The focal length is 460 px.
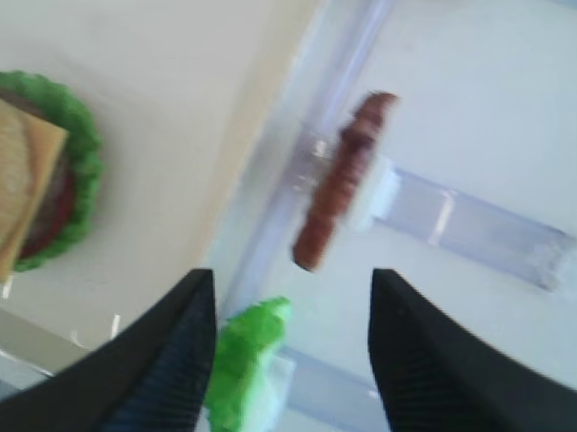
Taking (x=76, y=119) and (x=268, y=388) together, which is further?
(x=76, y=119)

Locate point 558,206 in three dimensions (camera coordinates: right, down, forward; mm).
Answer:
(147, -5, 254)

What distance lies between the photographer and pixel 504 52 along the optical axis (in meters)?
0.25

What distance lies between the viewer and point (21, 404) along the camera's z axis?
0.06 meters

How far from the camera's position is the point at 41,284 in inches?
11.95

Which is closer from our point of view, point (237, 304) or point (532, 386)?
point (532, 386)

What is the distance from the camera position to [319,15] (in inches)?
10.37

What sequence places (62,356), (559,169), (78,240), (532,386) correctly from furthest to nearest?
(62,356) > (78,240) > (559,169) > (532,386)

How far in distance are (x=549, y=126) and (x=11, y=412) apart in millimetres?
269

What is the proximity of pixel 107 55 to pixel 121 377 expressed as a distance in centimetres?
26.1

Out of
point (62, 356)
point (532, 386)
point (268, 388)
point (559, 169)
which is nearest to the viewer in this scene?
point (532, 386)

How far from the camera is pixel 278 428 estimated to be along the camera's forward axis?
294 mm

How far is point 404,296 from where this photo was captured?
0.331ft

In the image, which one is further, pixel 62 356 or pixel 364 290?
pixel 62 356

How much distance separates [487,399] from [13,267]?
27.4cm

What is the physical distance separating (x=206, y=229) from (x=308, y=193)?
0.07 metres

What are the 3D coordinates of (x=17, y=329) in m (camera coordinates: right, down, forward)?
(-0.174, 0.073, 0.304)

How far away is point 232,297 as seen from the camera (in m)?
0.29

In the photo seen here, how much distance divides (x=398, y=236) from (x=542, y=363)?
10.7 cm

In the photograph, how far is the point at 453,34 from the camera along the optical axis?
9.96 inches

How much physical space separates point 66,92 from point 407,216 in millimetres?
207

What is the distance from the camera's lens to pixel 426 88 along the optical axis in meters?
0.26

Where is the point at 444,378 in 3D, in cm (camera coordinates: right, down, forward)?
(2.4, 2.5, 7.2)
